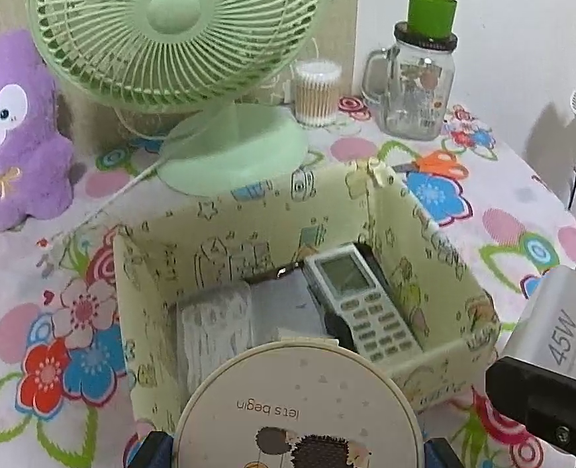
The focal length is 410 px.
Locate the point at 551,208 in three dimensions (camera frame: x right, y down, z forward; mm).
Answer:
(308, -47, 412)

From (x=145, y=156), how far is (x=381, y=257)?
0.324 metres

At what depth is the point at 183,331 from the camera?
11.17 inches

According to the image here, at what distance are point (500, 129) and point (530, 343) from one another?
75.4 centimetres

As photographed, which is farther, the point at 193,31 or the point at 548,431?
the point at 193,31

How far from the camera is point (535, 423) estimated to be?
8.5 cm

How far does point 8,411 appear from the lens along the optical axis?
26.0cm

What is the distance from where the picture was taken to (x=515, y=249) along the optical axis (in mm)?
365

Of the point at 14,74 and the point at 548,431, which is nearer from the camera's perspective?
the point at 548,431

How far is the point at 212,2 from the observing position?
0.779 feet

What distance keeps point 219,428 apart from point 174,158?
38.3 cm

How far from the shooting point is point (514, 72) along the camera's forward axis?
2.067ft

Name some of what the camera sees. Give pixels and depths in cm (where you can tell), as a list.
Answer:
- round cream case (298, 460): 9.9 cm
- cotton swab jar (316, 93): 47.6 cm
- purple plush toy (13, 129): 35.0 cm
- glass mug jar (414, 83)
- pale green storage box (159, 261): 27.7 cm
- green desk fan (185, 16): 24.1 cm

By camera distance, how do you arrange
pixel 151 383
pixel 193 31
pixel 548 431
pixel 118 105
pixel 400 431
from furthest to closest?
pixel 118 105 → pixel 193 31 → pixel 151 383 → pixel 400 431 → pixel 548 431

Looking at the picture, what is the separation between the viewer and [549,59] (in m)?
0.624

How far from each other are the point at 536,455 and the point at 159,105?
0.408m

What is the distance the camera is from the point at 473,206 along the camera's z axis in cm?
40.6

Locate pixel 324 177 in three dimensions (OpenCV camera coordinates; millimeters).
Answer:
(25, -40, 282)
